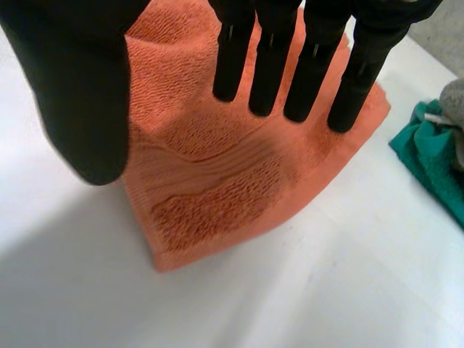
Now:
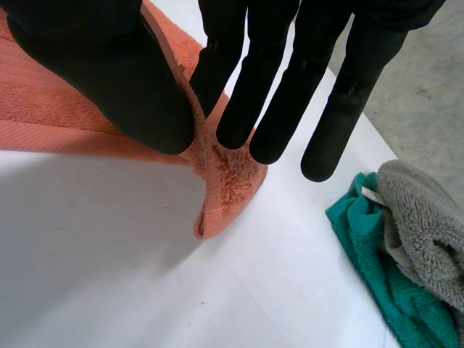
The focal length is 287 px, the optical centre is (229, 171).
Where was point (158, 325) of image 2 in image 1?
[260, 245]
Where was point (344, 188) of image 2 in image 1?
[405, 119]
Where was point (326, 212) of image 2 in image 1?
[389, 143]
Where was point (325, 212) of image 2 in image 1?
[389, 144]
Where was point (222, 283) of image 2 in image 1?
[304, 210]
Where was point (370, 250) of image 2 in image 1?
[443, 170]
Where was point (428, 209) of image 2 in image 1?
out of view
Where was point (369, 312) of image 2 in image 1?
[450, 231]
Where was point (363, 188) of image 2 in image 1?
[426, 115]
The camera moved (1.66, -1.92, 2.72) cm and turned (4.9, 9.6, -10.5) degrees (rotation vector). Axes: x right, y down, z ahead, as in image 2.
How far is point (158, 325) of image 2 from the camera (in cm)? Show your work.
In image 1: (260, 245)
Lens distortion: small
Without the rotation = (260, 245) rotated by (-4.9, -9.6, 10.5) degrees = (196, 272)
Disparity in y = 272 - 325 = -53 px
Pixels from centre = 272 - 171 = 101 px
Depth = (focal length * move down - pixels from centre * move ahead) / disparity = (287 * (-1.92) - 101 * 2.72) / (-53) = (-551.04 - 274.72) / (-53) = -825.76 / (-53) = 15.6 cm
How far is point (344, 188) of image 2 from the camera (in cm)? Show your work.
In image 1: (405, 119)
Lens distortion: small
Without the rotation = (405, 119) rotated by (-4.9, -9.6, 10.5) degrees = (347, 173)
Disparity in y = 173 - 188 = -15 px
Pixels from centre = 173 - 171 = 2 px
Depth = (focal length * move down - pixels from centre * move ahead) / disparity = (287 * (-1.92) - 2 * 2.72) / (-15) = (-551.04 - 5.44) / (-15) = -556.48 / (-15) = 37.1 cm
